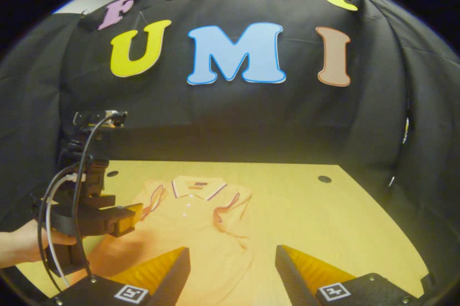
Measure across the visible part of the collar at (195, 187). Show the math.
Actual size ≈ 15.5 cm
Opposite edges: (172, 186), (221, 189)
Apparent size = √((221 - 172)² + (189 - 186)²) = 49 px
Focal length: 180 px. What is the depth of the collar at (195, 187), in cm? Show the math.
Distance = focal length × actual size / apparent size = 180 × 15.5 / 49 = 56.9 cm
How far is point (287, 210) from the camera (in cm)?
45.6
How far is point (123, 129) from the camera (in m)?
0.66
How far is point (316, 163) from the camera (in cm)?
74.0
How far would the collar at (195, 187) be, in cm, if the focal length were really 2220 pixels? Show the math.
Distance = focal length × actual size / apparent size = 2220 × 15.5 / 49 = 702.2 cm
